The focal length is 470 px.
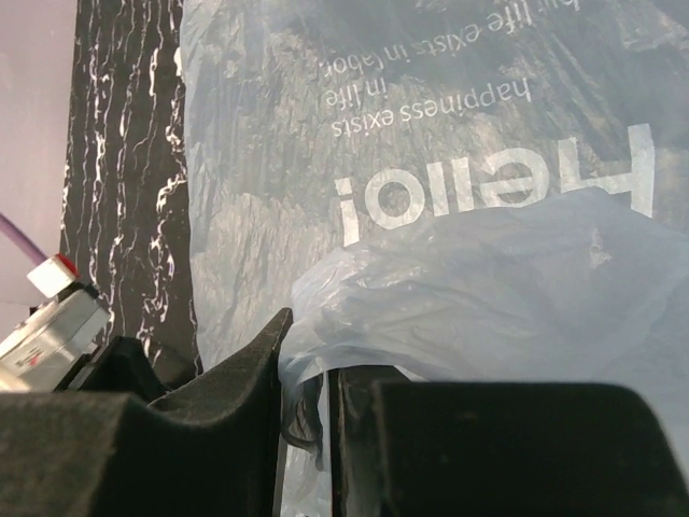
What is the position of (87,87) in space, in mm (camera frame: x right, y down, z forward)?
(-343, -227, 611)

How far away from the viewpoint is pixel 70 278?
0.266m

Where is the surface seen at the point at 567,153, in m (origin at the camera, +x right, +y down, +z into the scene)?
(0.124, -0.058, 0.262)

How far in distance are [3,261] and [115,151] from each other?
0.273 metres

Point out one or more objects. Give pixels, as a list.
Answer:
- bag (479, 280)

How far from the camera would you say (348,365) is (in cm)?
9.8

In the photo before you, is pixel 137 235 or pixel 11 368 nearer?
pixel 11 368

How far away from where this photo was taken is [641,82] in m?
0.244

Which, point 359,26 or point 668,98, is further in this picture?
point 359,26

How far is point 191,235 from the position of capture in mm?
463

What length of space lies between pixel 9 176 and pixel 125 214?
0.240 metres

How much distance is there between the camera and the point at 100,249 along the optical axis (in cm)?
59.6

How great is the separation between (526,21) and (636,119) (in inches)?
3.42

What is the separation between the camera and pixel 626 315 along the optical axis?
0.206 metres

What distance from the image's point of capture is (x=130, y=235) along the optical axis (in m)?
0.553

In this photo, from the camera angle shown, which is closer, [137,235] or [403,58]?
[403,58]

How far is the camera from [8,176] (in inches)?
25.50

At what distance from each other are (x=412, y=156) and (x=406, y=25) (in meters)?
0.091
